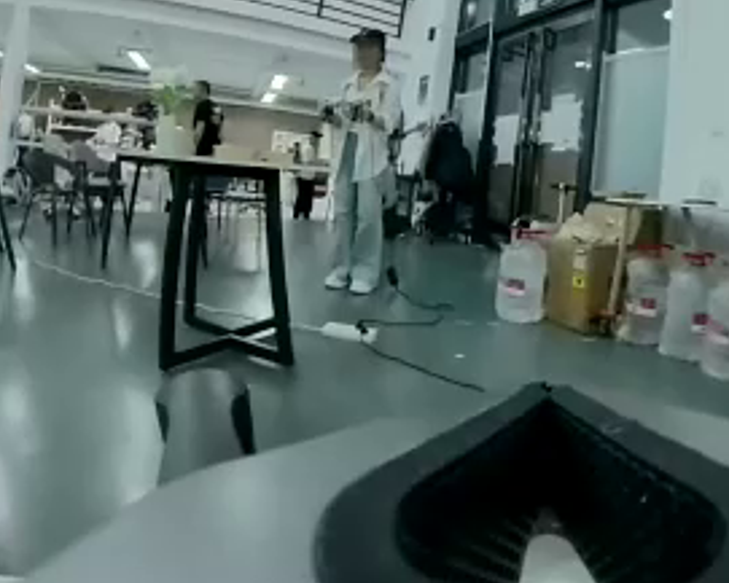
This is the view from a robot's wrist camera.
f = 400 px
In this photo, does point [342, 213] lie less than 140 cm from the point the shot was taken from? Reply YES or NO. NO
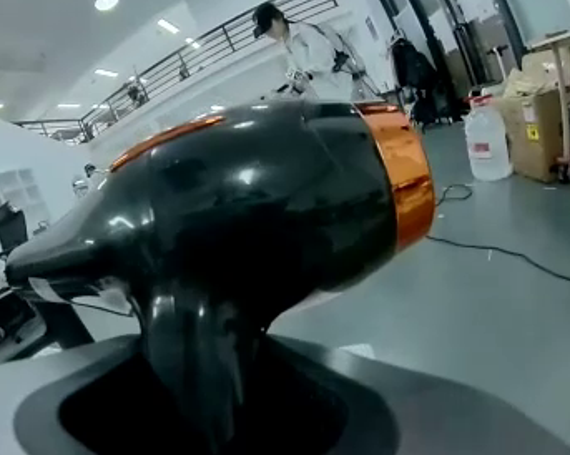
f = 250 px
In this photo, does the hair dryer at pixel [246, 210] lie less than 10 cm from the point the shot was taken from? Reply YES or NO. YES
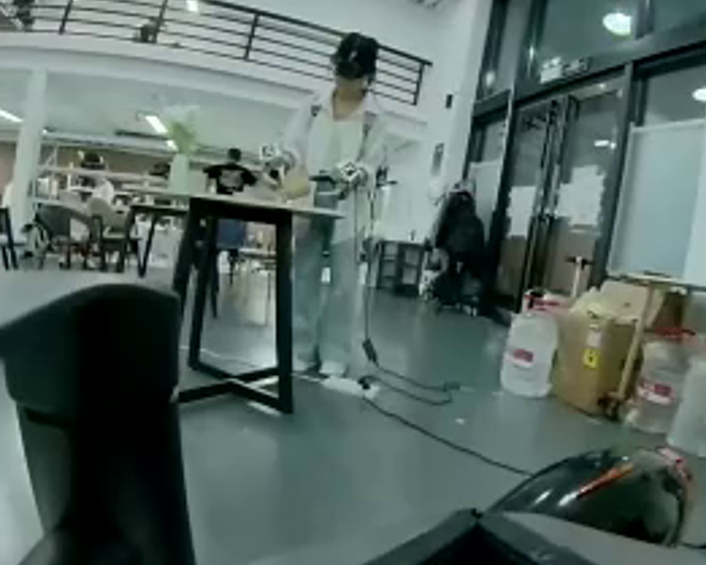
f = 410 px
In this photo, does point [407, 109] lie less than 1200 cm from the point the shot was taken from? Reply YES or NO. YES
